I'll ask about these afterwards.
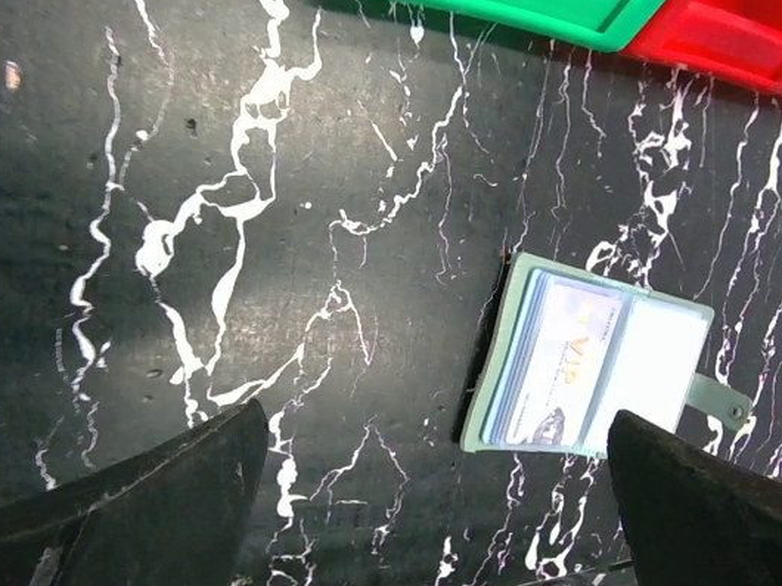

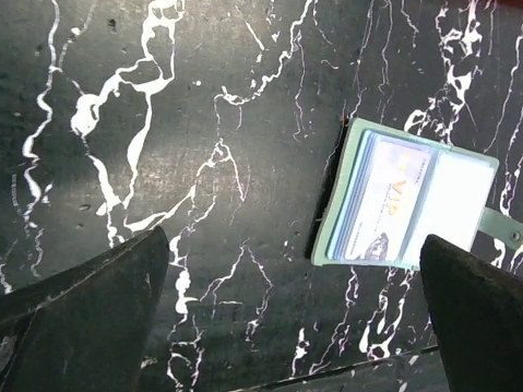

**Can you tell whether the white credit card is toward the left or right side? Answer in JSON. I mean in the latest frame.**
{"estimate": "right"}

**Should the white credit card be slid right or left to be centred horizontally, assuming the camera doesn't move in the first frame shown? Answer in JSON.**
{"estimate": "left"}

